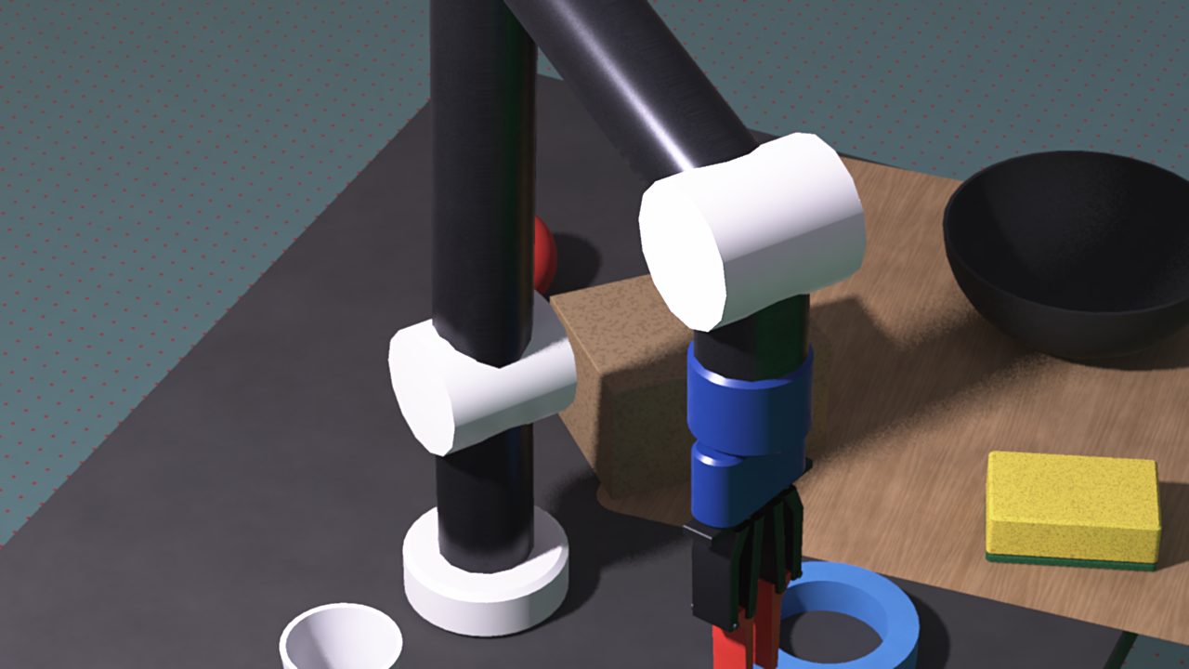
farther item, the surface at (977, 207) vs the surface at (986, 161): surface at (986, 161)
depth reading for the sponge near (1072, 511) (centimetres): 216
depth at the bowl near (1074, 251) (centimetres): 243
real distance the sponge near (1072, 511) to the surface at (275, 430) (centimetres): 52
camera-to-surface at (1052, 413) distance (centimetres): 230
